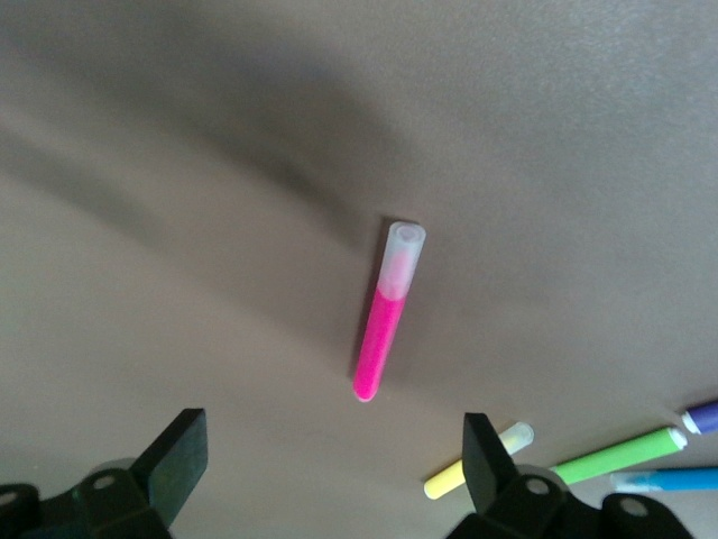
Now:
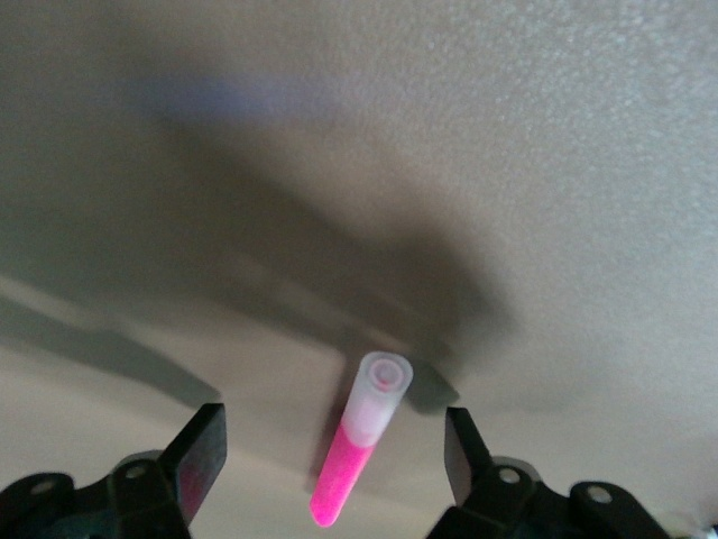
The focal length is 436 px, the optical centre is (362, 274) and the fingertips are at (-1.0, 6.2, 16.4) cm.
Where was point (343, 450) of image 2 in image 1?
[377, 310]
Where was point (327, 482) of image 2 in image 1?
[367, 348]
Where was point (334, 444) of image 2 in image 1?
[370, 310]
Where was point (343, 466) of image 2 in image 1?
[380, 327]
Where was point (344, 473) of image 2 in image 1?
[381, 333]
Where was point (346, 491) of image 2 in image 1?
[383, 351]
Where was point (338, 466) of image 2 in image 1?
[376, 329]
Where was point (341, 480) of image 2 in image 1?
[379, 341]
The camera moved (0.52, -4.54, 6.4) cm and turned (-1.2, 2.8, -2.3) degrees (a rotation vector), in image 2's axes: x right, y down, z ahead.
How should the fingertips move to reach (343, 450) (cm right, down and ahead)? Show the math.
Match in image 1: (377, 310)
Lens distortion: small
With the camera's turn undone = (377, 310) rotated by (1.2, -2.8, 2.3) degrees = (354, 301)
Shift in y = 301 - 450 = -149 px
Pixels from centre = 301 - 274 = 27 px
Depth = (focal length * move down - pixels from centre * move ahead) / shift = (436 * (-4.54) - 27 * 6.4) / (-149) = (-1979.44 - 172.8) / (-149) = -2152.24 / (-149) = 14.4 cm
Right of the camera = (x - centre x) * depth / focal length = (343 - 362) * 14.4 / 436 = -0.6 cm
Down from the camera = (y - centre y) * depth / focal length = (450 - 274) * 14.4 / 436 = 5.8 cm
From the fingertips = (right, down, depth) - fingertips = (-0.6, 5.8, 14.4) - (-1.0, 6.2, 16.4) = (0.4, -0.4, -2.0) cm
Between the fingers? yes
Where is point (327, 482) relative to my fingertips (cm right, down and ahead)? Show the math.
Match in image 1: (367, 348)
Lens distortion: small
With the camera's turn undone = (367, 348) rotated by (1.2, -2.8, 2.3) degrees = (343, 338)
Shift in y = 338 - 482 = -144 px
Pixels from centre = 338 - 274 = 64 px
Depth = (focal length * move down - pixels from centre * move ahead) / shift = (436 * (-4.54) - 64 * 6.4) / (-144) = (-1979.44 - 409.6) / (-144) = -2389.04 / (-144) = 16.6 cm
Right of the camera = (x - centre x) * depth / focal length = (327 - 362) * 16.6 / 436 = -1.3 cm
Down from the camera = (y - centre y) * depth / focal length = (482 - 274) * 16.6 / 436 = 7.9 cm
From the fingertips = (right, down, depth) - fingertips = (-1.3, 7.9, 16.6) - (-1.0, 6.2, 16.4) = (-0.3, 1.7, 0.2) cm
Between the fingers? maybe
